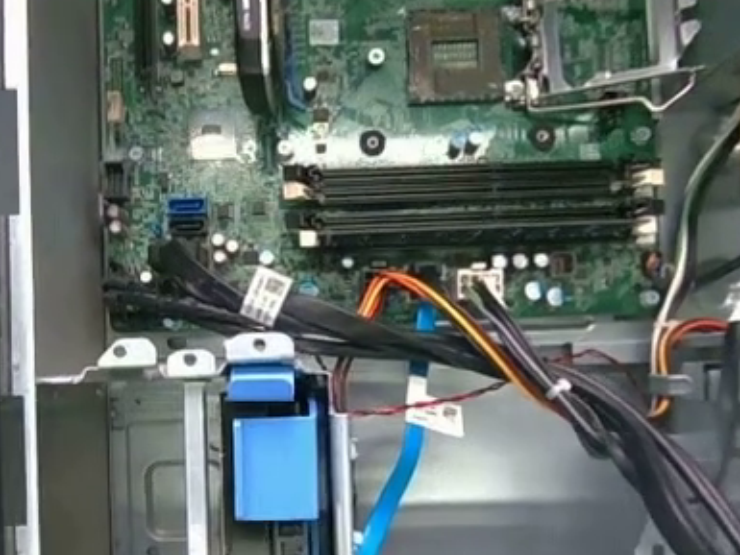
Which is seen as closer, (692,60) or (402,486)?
(402,486)

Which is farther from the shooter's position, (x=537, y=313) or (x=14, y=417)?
(x=537, y=313)

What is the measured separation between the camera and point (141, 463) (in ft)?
1.104

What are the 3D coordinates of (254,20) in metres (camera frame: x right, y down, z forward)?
(-0.042, -0.092, 0.280)

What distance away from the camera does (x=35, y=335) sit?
183mm

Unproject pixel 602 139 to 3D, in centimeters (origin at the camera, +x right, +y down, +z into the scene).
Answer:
(10.2, -6.0, 35.6)

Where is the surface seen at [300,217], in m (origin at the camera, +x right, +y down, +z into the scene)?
(-0.029, -0.025, 0.323)

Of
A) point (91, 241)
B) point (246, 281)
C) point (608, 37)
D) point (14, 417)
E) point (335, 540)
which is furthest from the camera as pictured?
point (608, 37)

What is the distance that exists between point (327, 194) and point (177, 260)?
3.09 inches

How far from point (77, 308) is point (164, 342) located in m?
0.062

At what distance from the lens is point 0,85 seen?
18.6cm

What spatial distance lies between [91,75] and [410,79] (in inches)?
5.54

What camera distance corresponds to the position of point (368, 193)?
335mm

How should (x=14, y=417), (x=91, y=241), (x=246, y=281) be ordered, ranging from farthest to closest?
1. (x=246, y=281)
2. (x=91, y=241)
3. (x=14, y=417)

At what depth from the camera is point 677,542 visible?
0.770 feet

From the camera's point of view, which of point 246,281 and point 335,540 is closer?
point 335,540

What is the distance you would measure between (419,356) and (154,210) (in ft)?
0.453

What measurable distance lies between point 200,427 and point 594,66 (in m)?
0.254

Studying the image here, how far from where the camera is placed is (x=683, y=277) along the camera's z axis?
1.131 feet

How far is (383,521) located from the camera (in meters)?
0.277

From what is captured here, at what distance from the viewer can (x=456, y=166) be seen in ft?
1.121

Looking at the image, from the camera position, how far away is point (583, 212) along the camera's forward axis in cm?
33.9

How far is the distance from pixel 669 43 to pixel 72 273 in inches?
10.24
